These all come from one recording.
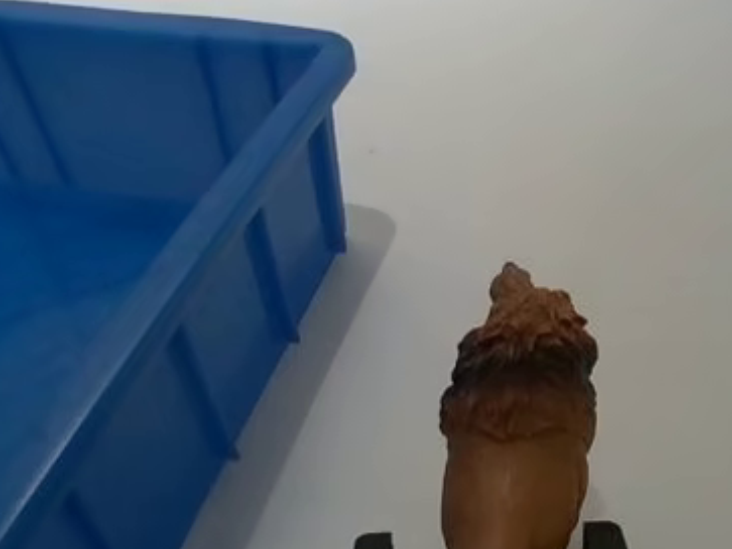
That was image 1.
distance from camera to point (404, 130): 36.2 cm.
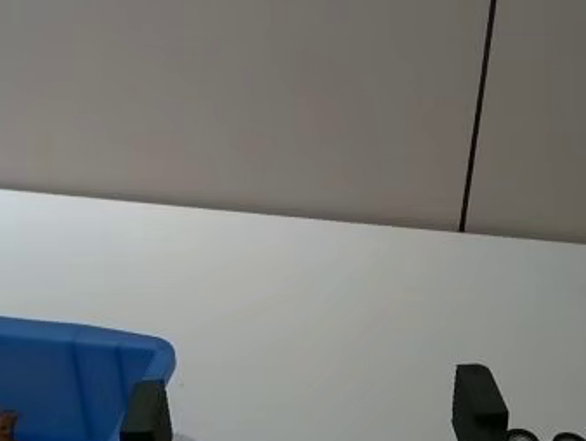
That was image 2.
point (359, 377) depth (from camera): 42.3 cm.
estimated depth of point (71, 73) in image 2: 56.8 cm.
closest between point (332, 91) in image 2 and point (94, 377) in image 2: Point (94, 377) in image 2.
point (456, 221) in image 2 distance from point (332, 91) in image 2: 15.2 cm.
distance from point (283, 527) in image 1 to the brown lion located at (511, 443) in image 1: 8.2 cm.
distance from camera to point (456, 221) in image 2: 57.5 cm.
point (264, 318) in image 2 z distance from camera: 47.2 cm.
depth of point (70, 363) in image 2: 33.8 cm.
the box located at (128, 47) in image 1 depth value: 28.1 cm.
